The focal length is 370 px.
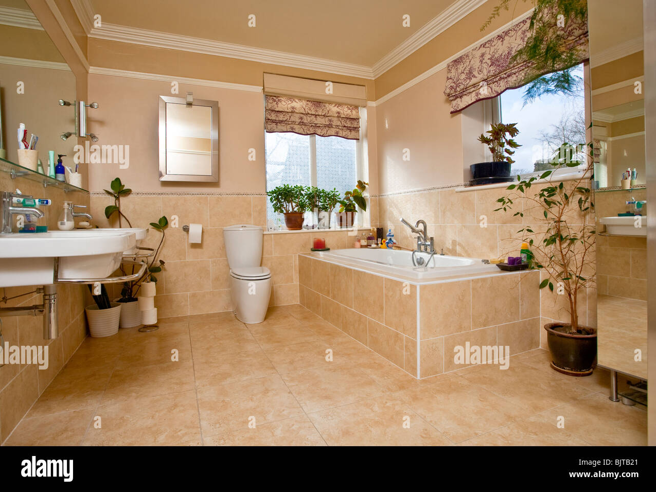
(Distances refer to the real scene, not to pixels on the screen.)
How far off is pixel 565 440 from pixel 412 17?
3186 mm

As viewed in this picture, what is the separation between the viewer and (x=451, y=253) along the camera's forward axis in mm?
3116

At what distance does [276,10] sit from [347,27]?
648 mm

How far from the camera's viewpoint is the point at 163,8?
296cm

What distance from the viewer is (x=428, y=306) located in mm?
2040

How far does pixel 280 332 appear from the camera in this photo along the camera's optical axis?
292cm

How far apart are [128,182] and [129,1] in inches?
55.3

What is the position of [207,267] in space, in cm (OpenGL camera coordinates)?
(-114, -21, -354)

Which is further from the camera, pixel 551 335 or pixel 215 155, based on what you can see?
pixel 215 155

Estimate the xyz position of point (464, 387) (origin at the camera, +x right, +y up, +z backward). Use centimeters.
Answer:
(70, -72, -190)

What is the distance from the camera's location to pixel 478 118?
3076 mm

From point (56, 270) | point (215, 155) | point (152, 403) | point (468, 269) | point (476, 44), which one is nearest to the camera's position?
point (56, 270)

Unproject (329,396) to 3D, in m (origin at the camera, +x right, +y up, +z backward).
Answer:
(0.01, -0.74, -1.84)

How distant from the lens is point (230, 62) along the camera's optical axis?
3.61 metres

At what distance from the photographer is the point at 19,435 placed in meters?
1.54

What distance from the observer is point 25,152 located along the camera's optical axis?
1752mm

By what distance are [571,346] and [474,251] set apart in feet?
3.42

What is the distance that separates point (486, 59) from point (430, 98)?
659mm

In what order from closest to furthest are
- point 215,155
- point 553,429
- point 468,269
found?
point 553,429 < point 468,269 < point 215,155

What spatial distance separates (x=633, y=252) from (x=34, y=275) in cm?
222

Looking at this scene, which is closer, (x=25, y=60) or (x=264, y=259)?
(x=25, y=60)

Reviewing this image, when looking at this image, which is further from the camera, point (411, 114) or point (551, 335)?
point (411, 114)

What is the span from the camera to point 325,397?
5.99 feet
